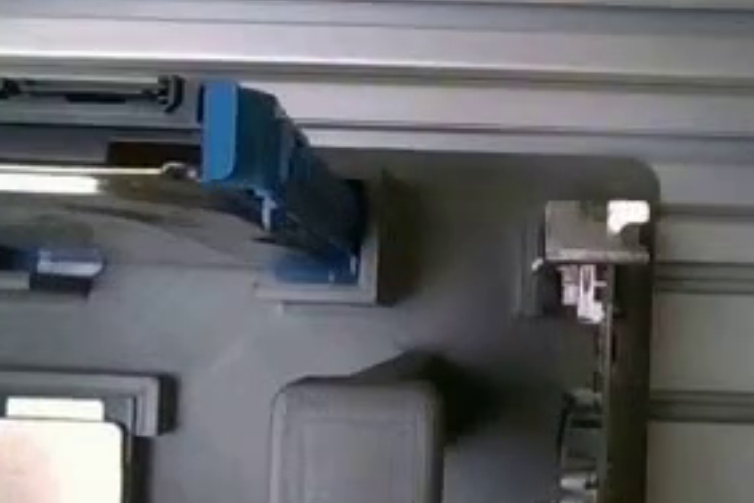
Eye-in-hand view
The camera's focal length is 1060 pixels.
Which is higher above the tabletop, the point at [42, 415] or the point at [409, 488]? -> Of the point at [42, 415] and the point at [409, 488], the point at [409, 488] is higher.
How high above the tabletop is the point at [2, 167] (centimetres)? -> Relative to the tabletop, the height of the point at [2, 167] is 15.5 cm.
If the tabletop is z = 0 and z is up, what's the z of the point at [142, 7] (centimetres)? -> Relative to the tabletop, the height of the point at [142, 7] is 0.0 cm.
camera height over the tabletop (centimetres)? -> The camera is 31.9 cm above the tabletop.
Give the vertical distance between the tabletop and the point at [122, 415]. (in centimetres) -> Measured up from the tabletop, the point at [122, 415] is at 1.7 cm.
